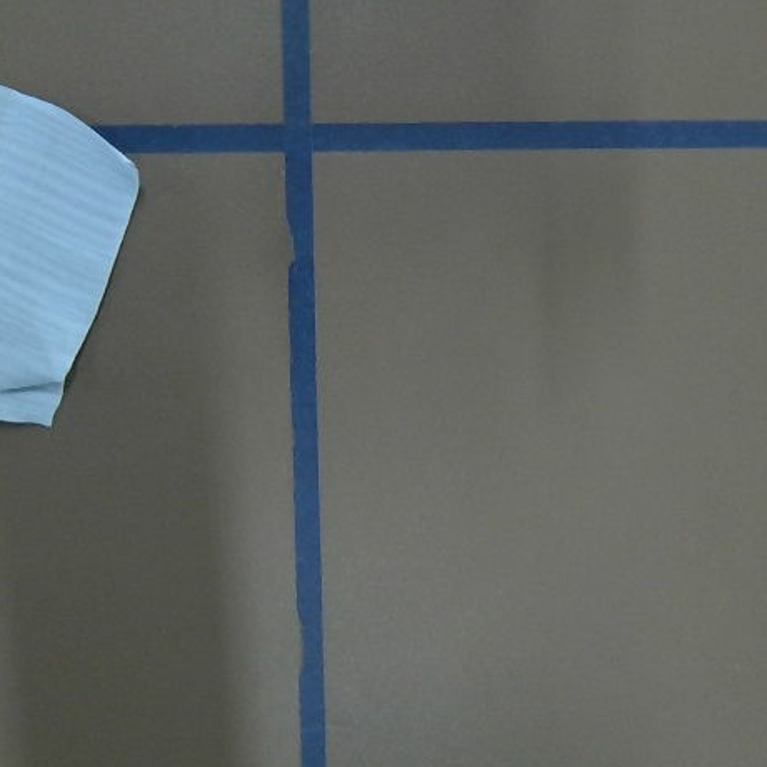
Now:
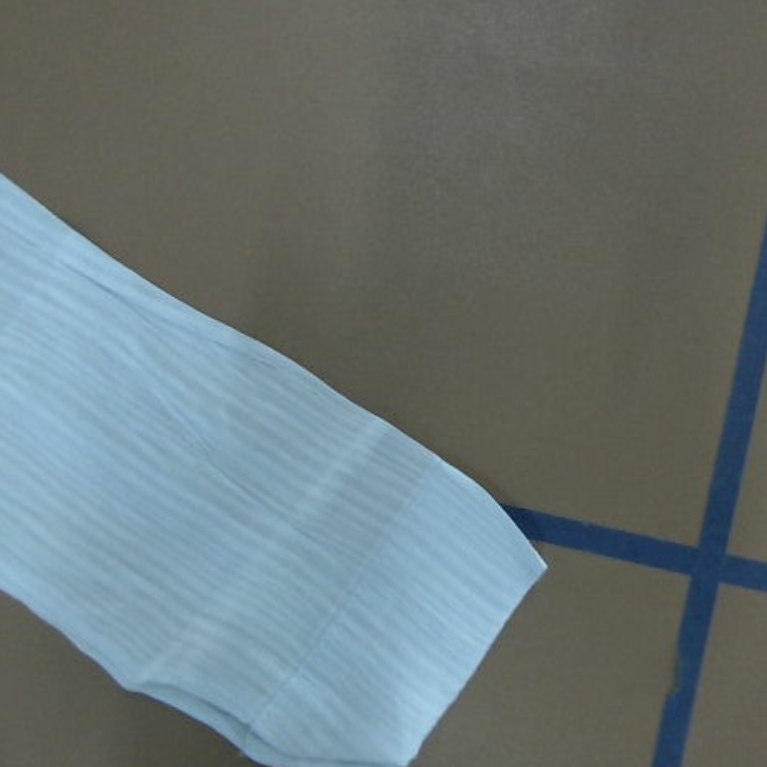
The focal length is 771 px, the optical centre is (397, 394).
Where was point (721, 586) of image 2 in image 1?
[313, 155]
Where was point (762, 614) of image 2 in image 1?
[357, 173]
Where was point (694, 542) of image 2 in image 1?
[280, 119]
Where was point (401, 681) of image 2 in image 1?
[38, 307]
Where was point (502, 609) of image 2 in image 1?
[116, 222]
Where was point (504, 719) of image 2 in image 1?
[146, 323]
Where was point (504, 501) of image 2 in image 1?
[92, 121]
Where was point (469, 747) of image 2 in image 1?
[122, 355]
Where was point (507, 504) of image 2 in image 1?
[96, 123]
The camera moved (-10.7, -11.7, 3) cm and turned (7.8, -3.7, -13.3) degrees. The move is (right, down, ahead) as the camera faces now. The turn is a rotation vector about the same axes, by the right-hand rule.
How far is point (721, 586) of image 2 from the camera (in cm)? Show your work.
In image 1: (313, 155)
Lens distortion: small
Without the rotation = (313, 155) rotated by (-7.8, 3.7, 13.3) degrees = (408, 259)
Parallax in y = 259 - 586 = -327 px
Pixels from centre = 259 - 394 = -135 px
Depth = (focal length * move down - pixels from centre * move ahead) / parallax = (771 * (-11.7) - (-135) * 3) / (-327) = (-9020.7 - (-405)) / (-327) = -8615.7 / (-327) = 26.3 cm
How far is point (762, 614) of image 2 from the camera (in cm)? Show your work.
In image 1: (357, 173)
Lens distortion: small
Without the rotation = (357, 173) rotated by (-7.8, 3.7, 13.3) degrees = (445, 285)
Parallax in y = 285 - 614 = -329 px
Pixels from centre = 285 - 394 = -109 px
Depth = (focal length * move down - pixels from centre * move ahead) / parallax = (771 * (-11.7) - (-109) * 3) / (-329) = (-9020.7 - (-327)) / (-329) = -8693.7 / (-329) = 26.4 cm
